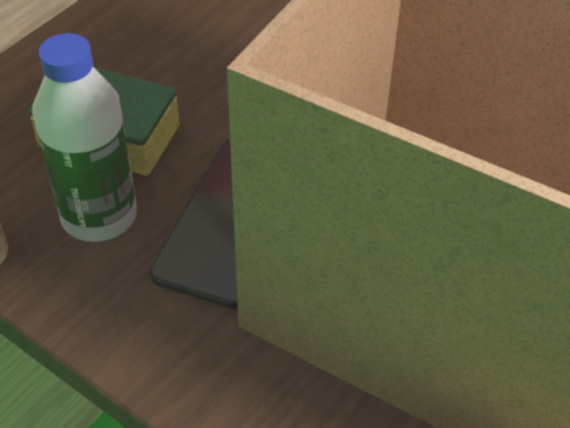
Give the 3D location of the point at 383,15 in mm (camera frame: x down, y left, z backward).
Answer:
(-126, -62, -608)

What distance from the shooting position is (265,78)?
45.2cm

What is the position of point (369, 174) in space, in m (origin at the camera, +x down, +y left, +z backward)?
(-0.019, -0.040, -0.454)

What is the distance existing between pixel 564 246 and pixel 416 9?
0.839 ft

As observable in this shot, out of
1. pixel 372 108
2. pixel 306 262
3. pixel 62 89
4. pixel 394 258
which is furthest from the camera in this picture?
pixel 372 108

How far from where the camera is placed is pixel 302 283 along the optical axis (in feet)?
1.803

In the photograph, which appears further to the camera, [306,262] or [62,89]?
[62,89]

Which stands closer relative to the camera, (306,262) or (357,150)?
(357,150)

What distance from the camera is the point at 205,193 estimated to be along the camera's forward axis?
688mm

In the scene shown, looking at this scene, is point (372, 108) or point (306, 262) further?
point (372, 108)

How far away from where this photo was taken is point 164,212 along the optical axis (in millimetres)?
686

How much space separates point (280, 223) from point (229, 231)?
0.149 metres

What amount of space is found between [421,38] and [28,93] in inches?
12.68

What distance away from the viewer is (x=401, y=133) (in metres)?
0.429

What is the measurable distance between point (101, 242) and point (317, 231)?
0.217 metres

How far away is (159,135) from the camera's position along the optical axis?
707mm

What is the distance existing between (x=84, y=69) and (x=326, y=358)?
22.8 cm

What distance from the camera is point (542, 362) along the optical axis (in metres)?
0.482

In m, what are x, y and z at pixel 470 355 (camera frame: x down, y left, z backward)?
(0.075, -0.099, -0.510)

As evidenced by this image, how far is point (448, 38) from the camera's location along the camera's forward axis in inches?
24.68

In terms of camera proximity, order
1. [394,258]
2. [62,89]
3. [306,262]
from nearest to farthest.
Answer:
[394,258] < [306,262] < [62,89]

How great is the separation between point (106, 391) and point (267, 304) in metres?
0.114

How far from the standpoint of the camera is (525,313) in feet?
1.520
